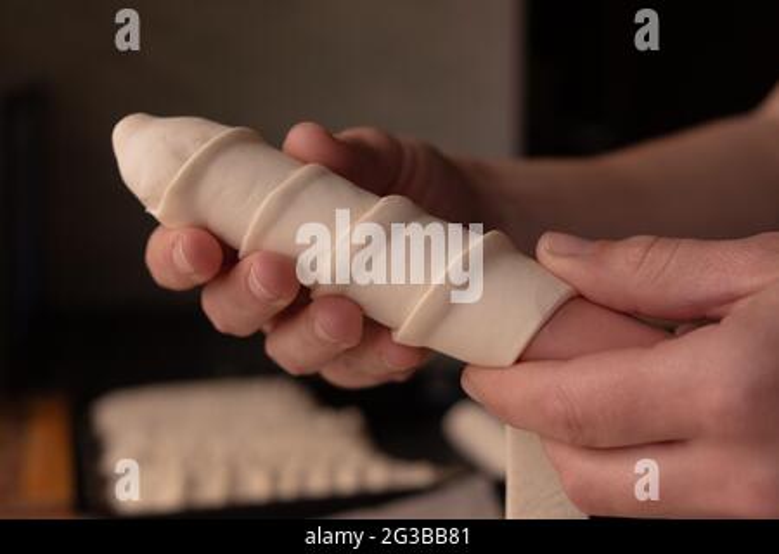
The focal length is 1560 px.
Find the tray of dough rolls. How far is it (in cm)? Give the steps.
Pixel: (241, 450)
Endpoints: (85, 447), (459, 468)
Apparent size = sqrt((459 - 85)^2 + (468 - 447)^2) = 375 px
True size ≈ 29.0 cm
Depth = focal length * true size / apparent size = 1560 * 29.0 / 375 = 120.6 cm
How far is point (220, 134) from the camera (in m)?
0.709
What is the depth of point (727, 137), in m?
1.008
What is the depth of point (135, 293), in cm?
145.1
